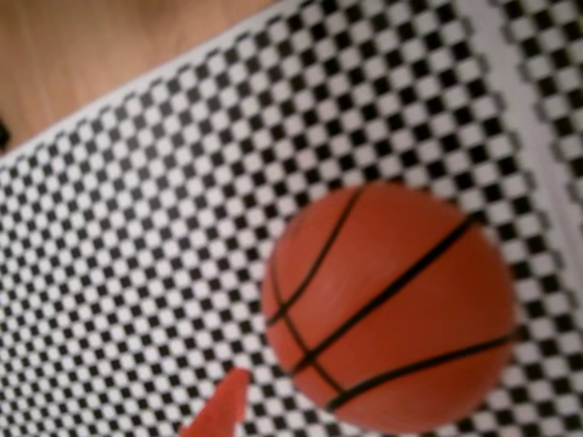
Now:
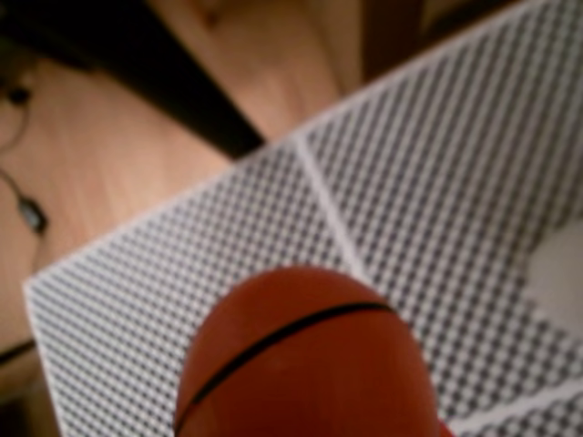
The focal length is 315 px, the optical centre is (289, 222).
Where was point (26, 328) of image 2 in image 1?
out of view
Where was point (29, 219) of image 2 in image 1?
out of view
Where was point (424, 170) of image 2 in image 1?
out of view
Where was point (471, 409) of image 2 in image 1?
out of view
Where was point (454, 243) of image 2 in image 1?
out of view
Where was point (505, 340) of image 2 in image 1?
out of view
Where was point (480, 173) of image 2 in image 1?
out of view
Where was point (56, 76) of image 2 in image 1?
out of view
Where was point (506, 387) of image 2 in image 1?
out of view
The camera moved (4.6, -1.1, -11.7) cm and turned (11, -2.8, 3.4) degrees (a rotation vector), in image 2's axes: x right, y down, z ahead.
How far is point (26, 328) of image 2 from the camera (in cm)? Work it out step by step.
In image 1: out of view, so can't triangulate
Estimated depth ≈ 105.3 cm
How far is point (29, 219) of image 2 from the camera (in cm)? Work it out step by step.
In image 1: out of view, so can't triangulate
Estimated depth ≈ 103.2 cm
